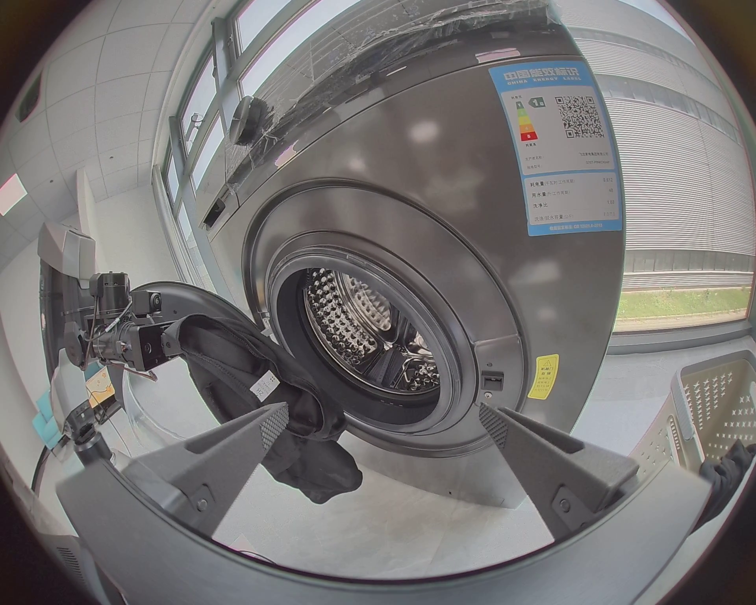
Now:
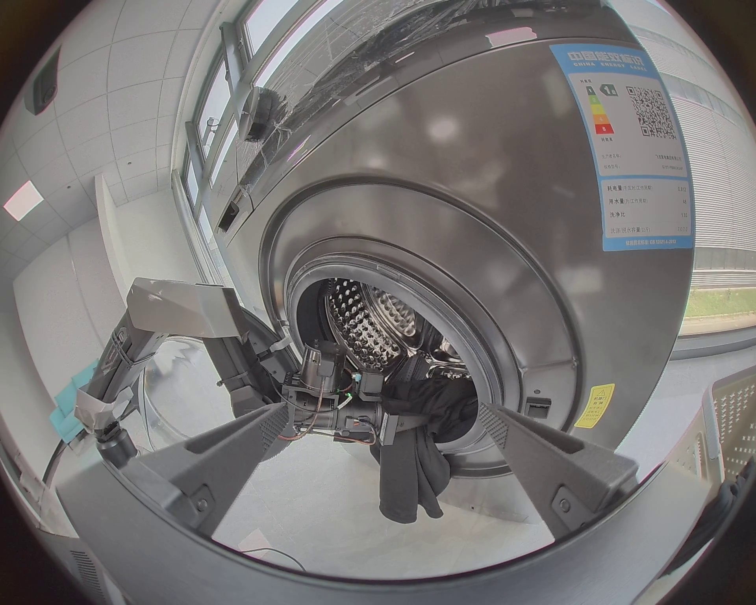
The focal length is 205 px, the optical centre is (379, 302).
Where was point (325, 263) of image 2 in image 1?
[303, 255]
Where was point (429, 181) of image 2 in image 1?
[391, 186]
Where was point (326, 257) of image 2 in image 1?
[304, 249]
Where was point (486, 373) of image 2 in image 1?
[444, 353]
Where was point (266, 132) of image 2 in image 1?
[255, 137]
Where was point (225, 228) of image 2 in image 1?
[209, 224]
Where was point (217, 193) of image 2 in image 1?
[204, 191]
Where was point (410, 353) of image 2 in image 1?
[386, 347]
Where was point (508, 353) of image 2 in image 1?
[462, 332]
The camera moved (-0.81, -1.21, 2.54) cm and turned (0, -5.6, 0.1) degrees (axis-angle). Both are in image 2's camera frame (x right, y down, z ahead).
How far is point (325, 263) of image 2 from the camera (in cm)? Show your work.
In image 1: (303, 255)
Lens distortion: small
Without the rotation = (303, 255) rotated by (0, 5.6, -0.1) degrees = (325, 257)
Shift in y = 257 - 263 = -6 px, too small to triangulate
Estimated depth ≈ 20.2 cm
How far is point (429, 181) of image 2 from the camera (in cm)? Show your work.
In image 1: (391, 186)
Lens distortion: too large to triangulate
Estimated depth ≈ 10.7 cm
